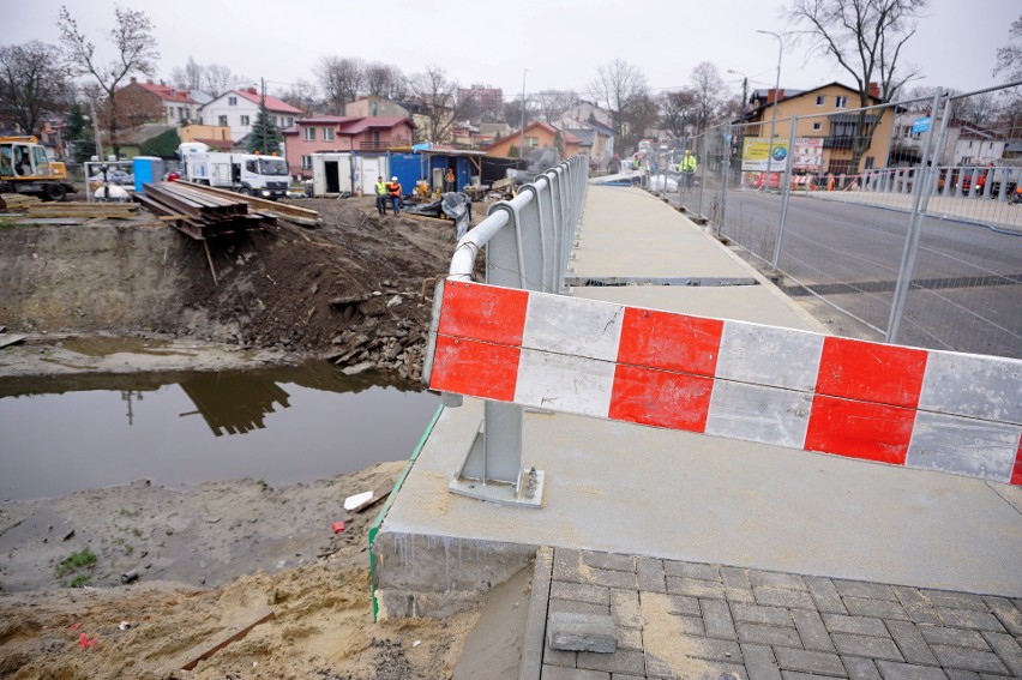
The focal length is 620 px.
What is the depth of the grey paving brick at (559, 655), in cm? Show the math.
Edges: (544, 653), (576, 663)
Physical span ≈ 13.2 cm
Span in the image = √((576 - 544)² + (663 - 653)²) = 34 px
Depth = focal length × physical span / span in the image = 620 × 13.2 / 34 = 240.7 cm
